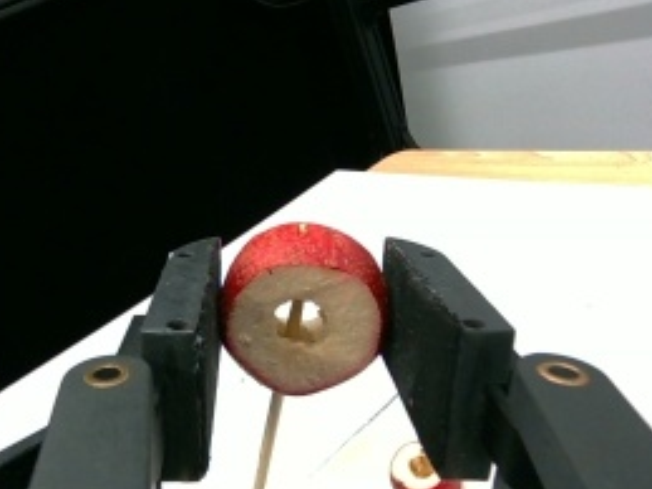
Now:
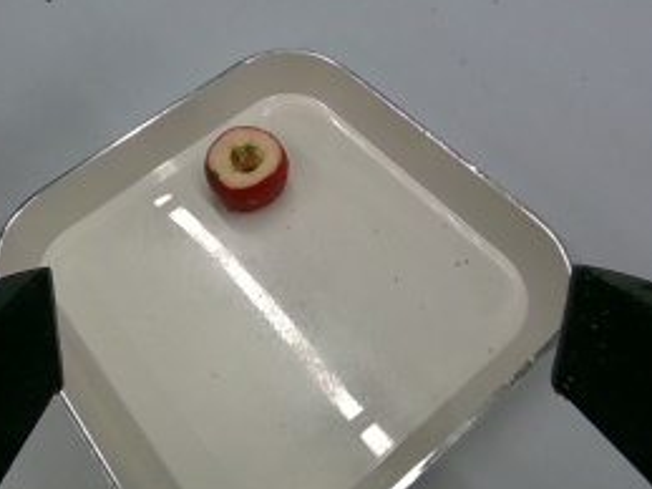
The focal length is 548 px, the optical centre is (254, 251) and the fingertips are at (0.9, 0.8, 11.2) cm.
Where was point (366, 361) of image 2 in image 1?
out of view
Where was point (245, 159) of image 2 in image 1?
[421, 468]
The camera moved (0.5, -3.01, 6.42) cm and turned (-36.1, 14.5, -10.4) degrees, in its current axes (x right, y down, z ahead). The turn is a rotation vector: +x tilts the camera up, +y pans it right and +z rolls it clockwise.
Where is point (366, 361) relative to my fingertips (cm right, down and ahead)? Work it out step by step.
Same point in image 1: out of view, so can't triangulate
Depth by eye ~ 17.3 cm
Right of the camera = (x - centre x) * depth / focal length = (366 - 254) * 17.3 / 548 = 3.5 cm
Down from the camera = (y - centre y) * depth / focal length = (361 - 251) * 17.3 / 548 = 3.5 cm
Offset = (right, down, depth) - fingertips = (3.5, 3.5, 17.3) - (0.9, 0.8, 11.2) = (2.6, 2.7, 6.1) cm
Between the fingers? no
